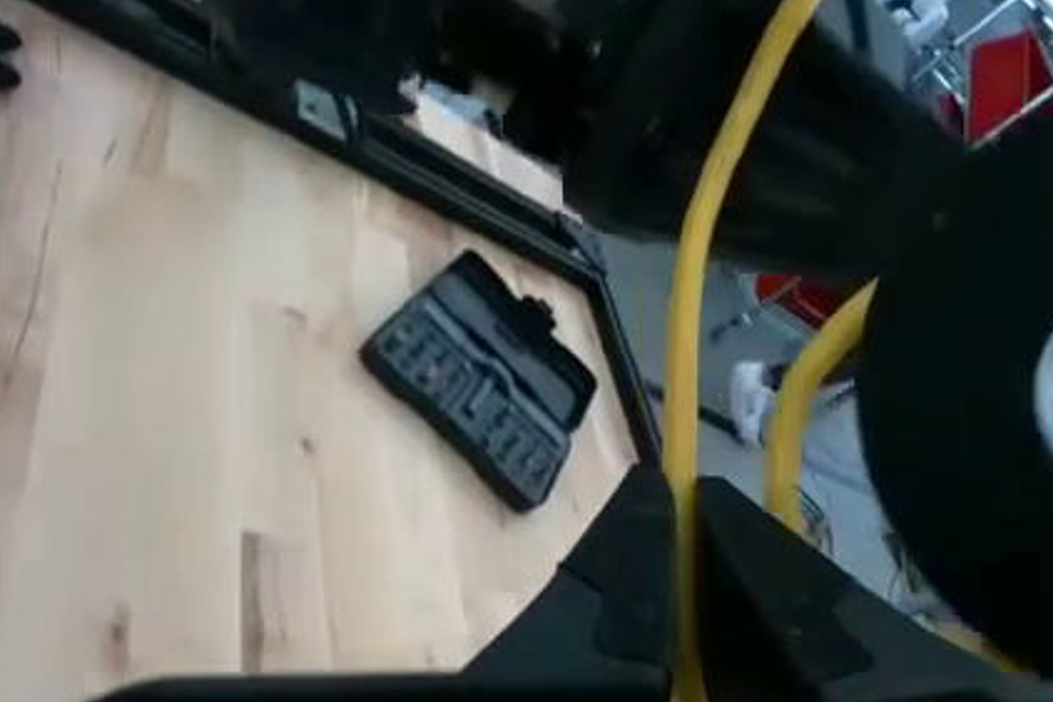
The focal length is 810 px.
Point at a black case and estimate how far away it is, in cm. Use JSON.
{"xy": [479, 377], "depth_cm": 56.1}
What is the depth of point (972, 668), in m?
0.061
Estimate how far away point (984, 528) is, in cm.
9.4
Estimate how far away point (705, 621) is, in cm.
8.9
